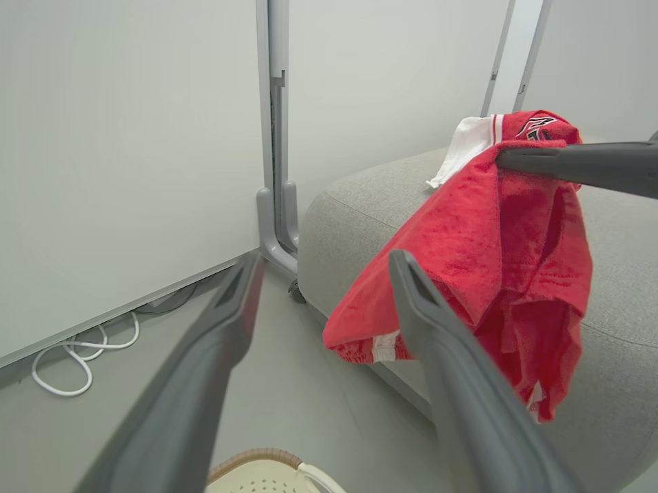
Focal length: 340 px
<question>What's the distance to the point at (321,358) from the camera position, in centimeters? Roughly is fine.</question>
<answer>70 centimeters.</answer>
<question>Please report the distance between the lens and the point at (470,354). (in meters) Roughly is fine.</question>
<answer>0.06 meters.</answer>
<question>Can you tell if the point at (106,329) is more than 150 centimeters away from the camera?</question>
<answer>No.</answer>
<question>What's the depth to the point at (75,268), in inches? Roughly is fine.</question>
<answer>24 inches.</answer>
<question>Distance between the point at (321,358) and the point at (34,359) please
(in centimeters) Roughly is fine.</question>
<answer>58 centimeters.</answer>
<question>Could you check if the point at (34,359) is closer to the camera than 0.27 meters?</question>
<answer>No.</answer>
